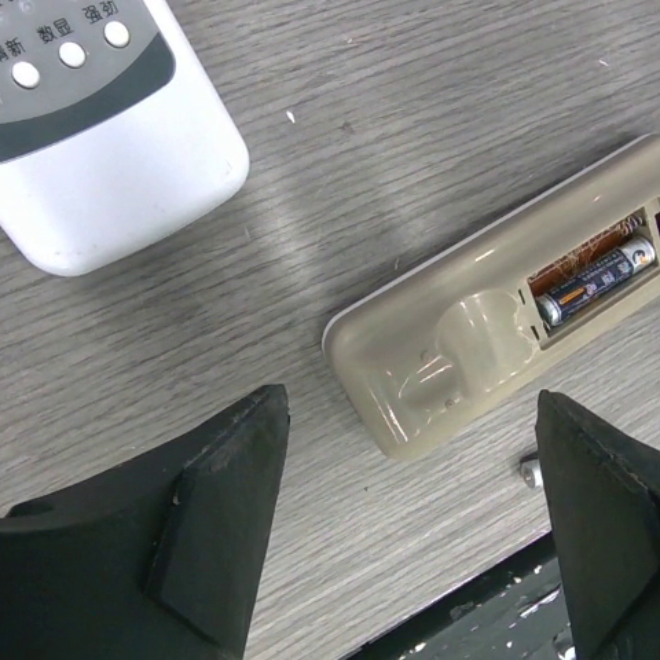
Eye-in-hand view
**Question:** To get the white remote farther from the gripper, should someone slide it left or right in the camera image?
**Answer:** left

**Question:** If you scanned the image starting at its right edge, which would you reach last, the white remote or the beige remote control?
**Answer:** the white remote

